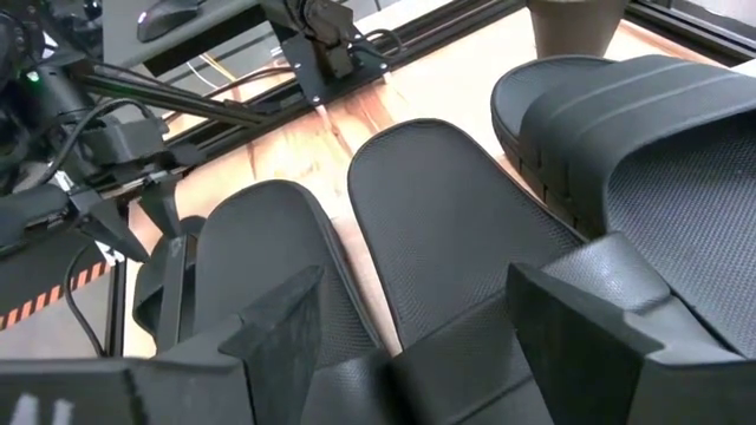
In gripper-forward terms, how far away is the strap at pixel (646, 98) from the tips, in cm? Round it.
7

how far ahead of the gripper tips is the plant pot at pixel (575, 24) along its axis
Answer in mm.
370

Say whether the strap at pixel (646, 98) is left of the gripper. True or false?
false

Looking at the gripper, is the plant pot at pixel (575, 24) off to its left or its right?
right

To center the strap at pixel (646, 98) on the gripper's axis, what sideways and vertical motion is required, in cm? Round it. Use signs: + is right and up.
10, 4

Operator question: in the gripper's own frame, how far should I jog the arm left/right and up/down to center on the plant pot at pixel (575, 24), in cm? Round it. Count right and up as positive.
20, 10

